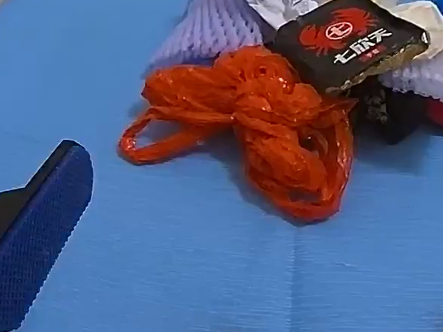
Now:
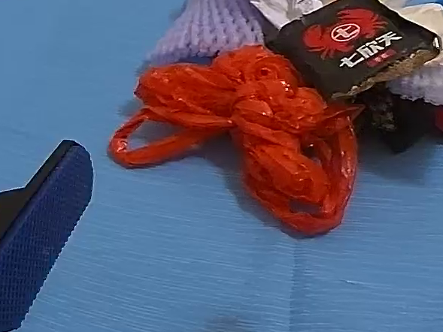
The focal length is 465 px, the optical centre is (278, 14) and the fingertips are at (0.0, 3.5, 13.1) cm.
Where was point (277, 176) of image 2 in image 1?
[277, 167]
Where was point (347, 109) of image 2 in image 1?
[341, 102]
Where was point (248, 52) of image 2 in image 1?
[247, 52]
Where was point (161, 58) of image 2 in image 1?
[165, 60]
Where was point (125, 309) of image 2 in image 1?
[130, 295]
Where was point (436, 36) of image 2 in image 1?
[425, 31]
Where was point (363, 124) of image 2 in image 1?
[358, 117]
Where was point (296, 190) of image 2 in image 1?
[295, 179]
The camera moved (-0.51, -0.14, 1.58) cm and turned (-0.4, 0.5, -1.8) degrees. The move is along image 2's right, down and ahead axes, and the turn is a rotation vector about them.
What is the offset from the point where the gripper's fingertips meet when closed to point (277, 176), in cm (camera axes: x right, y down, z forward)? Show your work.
In image 1: (277, 167)
Lens distortion: too large to triangulate
Estimated depth ≈ 21.3 cm
Right of the camera ≈ -0.1 cm
Down from the camera ≈ 7.8 cm
From the fingertips = (right, down, depth) - fingertips = (-0.1, 7.8, 21.3) - (0.0, 3.5, 13.1) = (-0.1, 4.3, 8.2) cm
Is that point where the fingertips would close? no
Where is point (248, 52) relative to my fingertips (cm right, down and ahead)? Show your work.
In image 1: (247, 52)
Lens distortion: small
Without the rotation = (247, 52) rotated by (0.4, -0.5, 1.8) degrees = (242, 48)
Disparity in x = 242 - 248 = -6 px, too small to triangulate
Estimated depth ≈ 26.8 cm
Right of the camera = (x - centre x) · depth / focal length = (248 - 278) · 26.8 / 465 = -1.7 cm
Down from the camera = (y - centre y) · depth / focal length = (52 - 14) · 26.8 / 465 = 2.2 cm
From the fingertips = (right, down, depth) - fingertips = (-1.7, 2.2, 26.8) - (0.0, 3.5, 13.1) = (-1.7, -1.3, 13.7) cm
Is that point where the fingertips would close? no
